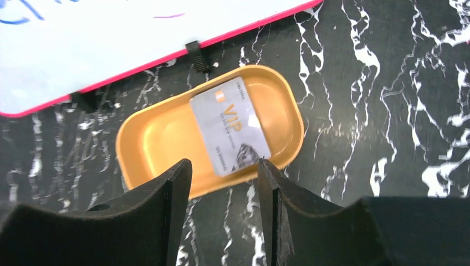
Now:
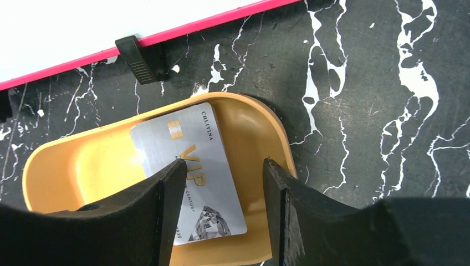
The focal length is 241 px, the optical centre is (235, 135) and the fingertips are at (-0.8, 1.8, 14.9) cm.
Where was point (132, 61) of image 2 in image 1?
[195, 56]
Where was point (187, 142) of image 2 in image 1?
[228, 103]
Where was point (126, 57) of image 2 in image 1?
[191, 54]
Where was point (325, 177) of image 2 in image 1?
[319, 123]
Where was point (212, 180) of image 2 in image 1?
[245, 125]
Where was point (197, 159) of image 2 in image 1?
[234, 113]
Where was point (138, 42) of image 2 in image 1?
[199, 45]
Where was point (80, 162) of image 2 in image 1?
[146, 135]
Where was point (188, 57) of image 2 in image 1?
[223, 57]
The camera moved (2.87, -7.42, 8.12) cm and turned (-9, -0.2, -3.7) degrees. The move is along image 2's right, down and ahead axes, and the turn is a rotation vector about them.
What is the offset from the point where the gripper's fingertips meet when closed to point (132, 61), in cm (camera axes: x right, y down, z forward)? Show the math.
Same point in image 1: (195, 56)
Lens distortion: small
Corrected for the turn = (195, 56) rotated by (9, 0.2, 3.7) degrees = (200, 9)
Shift in x = 200 - 132 = 68 px
Pixels from centre = 200 - 235 = -35 px
Depth = (focal length · move right - pixels from centre · move ahead) / shift = (241 · 2.87 - (-35) · 8.12) / 68 = (691.67 - (-284.2)) / 68 = 975.87 / 68 = 14.4 cm
Right of the camera = (x - centre x) · depth / focal length = (132 - 235) · 14.4 / 241 = -6.2 cm
Down from the camera = (y - centre y) · depth / focal length = (61 - 135) · 14.4 / 241 = -4.4 cm
Offset = (right, down, depth) - fingertips = (-6.2, -4.4, 14.4) - (-0.8, 1.8, 14.9) = (-5.4, -6.2, -0.5) cm
Between the fingers? no
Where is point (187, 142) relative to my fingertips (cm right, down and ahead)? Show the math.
Same point in image 1: (228, 103)
Lens distortion: small
Corrected for the turn = (228, 103) rotated by (9, 0.2, 3.7) degrees = (232, 63)
Shift in y = 63 - 142 = -79 px
Pixels from centre = 63 - 135 = -72 px
Depth = (focal length · move down - pixels from centre · move ahead) / shift = (241 · (-7.42) - (-72) · 8.12) / (-79) = (-1788.22 - (-584.64)) / (-79) = -1203.58 / (-79) = 15.2 cm
Right of the camera = (x - centre x) · depth / focal length = (187 - 235) · 15.2 / 241 = -3.0 cm
Down from the camera = (y - centre y) · depth / focal length = (142 - 135) · 15.2 / 241 = 0.4 cm
Offset = (right, down, depth) - fingertips = (-3.0, 0.4, 15.2) - (-0.8, 1.8, 14.9) = (-2.2, -1.4, 0.3) cm
Between the fingers? maybe
